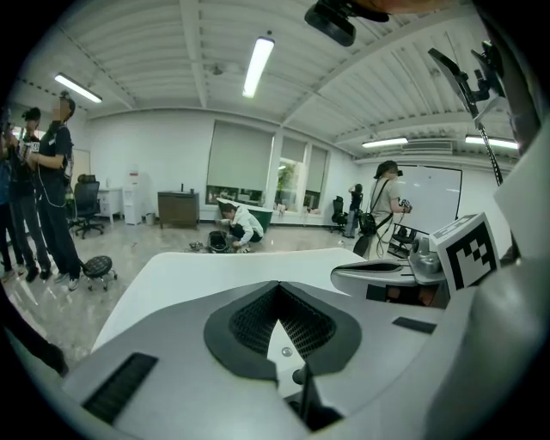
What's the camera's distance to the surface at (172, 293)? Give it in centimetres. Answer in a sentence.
In camera coordinates, the surface at (172, 293) has a depth of 48.1 centimetres.
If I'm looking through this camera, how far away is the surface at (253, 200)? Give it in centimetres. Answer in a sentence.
Seen from the camera, the surface at (253, 200) lies at a depth of 351.4 centimetres.
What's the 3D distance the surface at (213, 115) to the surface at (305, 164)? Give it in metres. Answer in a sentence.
The 3D distance between the surface at (213, 115) and the surface at (305, 164) comes to 2.783 metres.
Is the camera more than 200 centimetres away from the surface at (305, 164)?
Yes
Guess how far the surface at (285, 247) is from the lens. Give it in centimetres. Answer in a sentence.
The surface at (285, 247) has a depth from the camera of 246.9 centimetres.
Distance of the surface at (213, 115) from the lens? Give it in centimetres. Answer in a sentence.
From the lens, the surface at (213, 115) is about 245.6 centimetres away.
